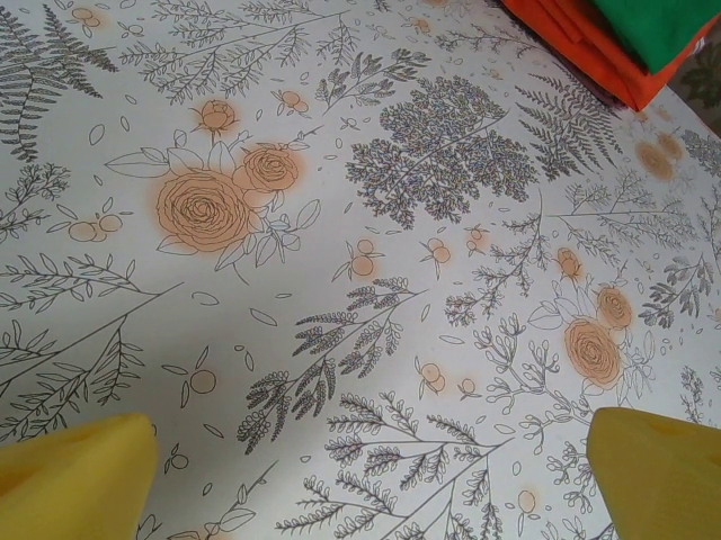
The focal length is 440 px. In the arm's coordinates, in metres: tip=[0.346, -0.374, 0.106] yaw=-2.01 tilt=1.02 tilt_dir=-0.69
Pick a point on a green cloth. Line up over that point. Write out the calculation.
Green cloth: at (655, 28)
Going straight down, the gripper lands at: (288, 470)
Error right in the picture ≈ 0.235 m
Error up in the picture ≈ 0.296 m
Picture right, in the arm's axes = (cos(yaw), sin(yaw)) = (cos(-2.01), sin(-2.01)) = (-0.425, -0.905)
Picture up, in the arm's axes = (-sin(yaw), cos(yaw)) = (0.905, -0.425)
Move = error right × picture right + error up × picture up = 0.235 × (-0.425, -0.905) + 0.296 × (0.905, -0.425) = (0.168, -0.338) m
Target = tip + move = (0.346, -0.374) + (0.168, -0.338) = (0.514, -0.712) m
Length of the move = √(0.168² + (-0.338)²) = 0.377 m
Lined up before the move (within 0.02 m)? 0.377 ≥ 0.02, so no
